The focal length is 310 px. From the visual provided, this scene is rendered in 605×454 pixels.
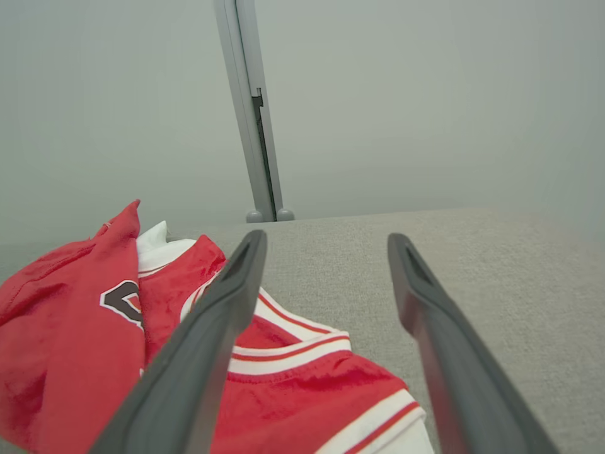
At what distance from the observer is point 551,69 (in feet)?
1.699

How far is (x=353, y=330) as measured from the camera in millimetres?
229

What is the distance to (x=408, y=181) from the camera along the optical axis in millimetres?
652

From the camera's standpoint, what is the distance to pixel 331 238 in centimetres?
35.7

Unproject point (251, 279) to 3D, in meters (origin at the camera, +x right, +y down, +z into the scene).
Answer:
(-0.014, 0.015, 0.088)

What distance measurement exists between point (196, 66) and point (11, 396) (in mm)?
555

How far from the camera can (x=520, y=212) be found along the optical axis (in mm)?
376

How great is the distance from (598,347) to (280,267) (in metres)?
0.262

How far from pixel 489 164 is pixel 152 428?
0.722 metres

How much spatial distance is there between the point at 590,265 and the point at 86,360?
420 millimetres

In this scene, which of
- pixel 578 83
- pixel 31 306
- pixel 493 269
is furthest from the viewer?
pixel 578 83

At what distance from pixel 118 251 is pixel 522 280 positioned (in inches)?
14.90

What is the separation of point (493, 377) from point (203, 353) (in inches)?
2.37

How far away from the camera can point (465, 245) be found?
31.3 centimetres

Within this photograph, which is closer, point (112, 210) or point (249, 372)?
point (249, 372)

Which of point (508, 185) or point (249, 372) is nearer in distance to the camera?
point (249, 372)

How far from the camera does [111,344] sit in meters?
0.208

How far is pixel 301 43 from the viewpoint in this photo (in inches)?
21.31

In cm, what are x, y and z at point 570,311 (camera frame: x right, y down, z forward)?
(21.2, 6.7, 22.3)

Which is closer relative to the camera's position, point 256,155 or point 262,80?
point 262,80

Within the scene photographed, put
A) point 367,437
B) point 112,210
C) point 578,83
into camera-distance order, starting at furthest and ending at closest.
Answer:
point 112,210
point 578,83
point 367,437

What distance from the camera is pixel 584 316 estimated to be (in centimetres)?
21.8

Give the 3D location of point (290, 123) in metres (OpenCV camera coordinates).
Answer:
(-0.024, -0.205, 0.613)
